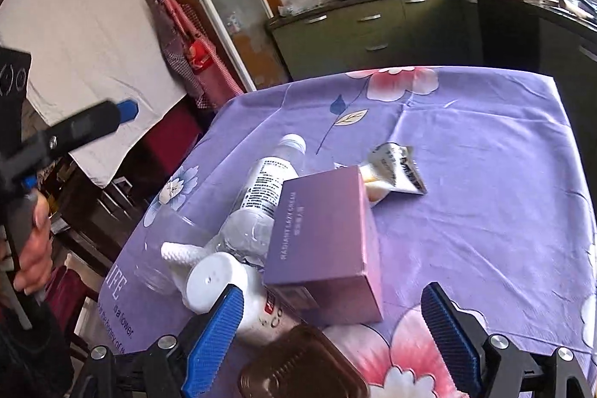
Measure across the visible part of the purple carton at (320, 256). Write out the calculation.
True size ≈ 9.7 cm
Edges: (317, 173), (324, 322)
Size in pixels = sqrt((324 - 317)^2 + (322 - 173)^2) = 149 px
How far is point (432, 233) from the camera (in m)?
0.202
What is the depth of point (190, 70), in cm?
103.0
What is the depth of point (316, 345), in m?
0.158
